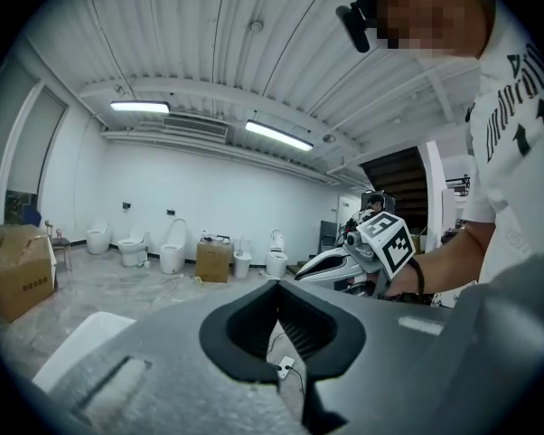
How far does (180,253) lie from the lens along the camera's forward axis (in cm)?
232.9

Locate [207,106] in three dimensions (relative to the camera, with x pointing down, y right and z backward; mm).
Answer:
(-1921, -1124, -1838)

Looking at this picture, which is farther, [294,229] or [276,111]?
[294,229]

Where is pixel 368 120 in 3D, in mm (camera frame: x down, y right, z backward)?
(-1555, 1549, -1640)

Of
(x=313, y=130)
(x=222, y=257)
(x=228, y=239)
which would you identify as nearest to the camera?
(x=313, y=130)

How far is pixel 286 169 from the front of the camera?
11.122 ft

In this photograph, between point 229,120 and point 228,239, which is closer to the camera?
point 229,120

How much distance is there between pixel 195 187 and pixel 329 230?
378.0 centimetres

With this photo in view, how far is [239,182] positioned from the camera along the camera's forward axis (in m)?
3.208

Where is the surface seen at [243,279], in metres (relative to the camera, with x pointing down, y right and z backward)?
(1.248, -0.568, -2.568)

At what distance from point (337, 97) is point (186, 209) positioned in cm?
348.3

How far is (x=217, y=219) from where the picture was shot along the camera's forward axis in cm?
302.8

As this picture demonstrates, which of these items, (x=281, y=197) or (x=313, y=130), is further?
(x=281, y=197)

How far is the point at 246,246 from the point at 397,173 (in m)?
3.683

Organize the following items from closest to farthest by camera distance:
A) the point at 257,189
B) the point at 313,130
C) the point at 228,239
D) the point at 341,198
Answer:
1. the point at 313,130
2. the point at 228,239
3. the point at 257,189
4. the point at 341,198

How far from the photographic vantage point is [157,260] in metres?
2.433

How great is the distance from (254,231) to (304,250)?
1.570 metres

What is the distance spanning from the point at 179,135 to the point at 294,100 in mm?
2347

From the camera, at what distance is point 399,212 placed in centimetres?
274.0

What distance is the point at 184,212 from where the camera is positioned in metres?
2.777

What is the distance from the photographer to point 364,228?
21.6 cm

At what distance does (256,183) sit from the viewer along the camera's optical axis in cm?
334.6

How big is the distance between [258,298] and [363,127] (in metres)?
2.861
